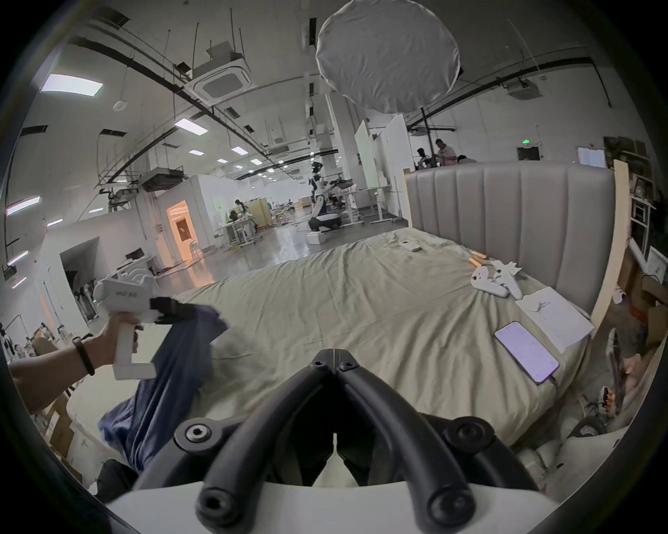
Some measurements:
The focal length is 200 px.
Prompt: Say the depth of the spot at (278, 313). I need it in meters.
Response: About 0.639 meters

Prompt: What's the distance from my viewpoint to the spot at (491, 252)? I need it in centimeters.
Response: About 58.7 centimeters

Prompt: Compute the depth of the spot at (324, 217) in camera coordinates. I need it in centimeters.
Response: About 411.2 centimeters

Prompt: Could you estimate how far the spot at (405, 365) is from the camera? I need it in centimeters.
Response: About 34.2 centimeters

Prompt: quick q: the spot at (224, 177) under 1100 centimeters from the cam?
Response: Yes

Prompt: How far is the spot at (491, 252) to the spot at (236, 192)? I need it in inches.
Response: About 325.2 inches

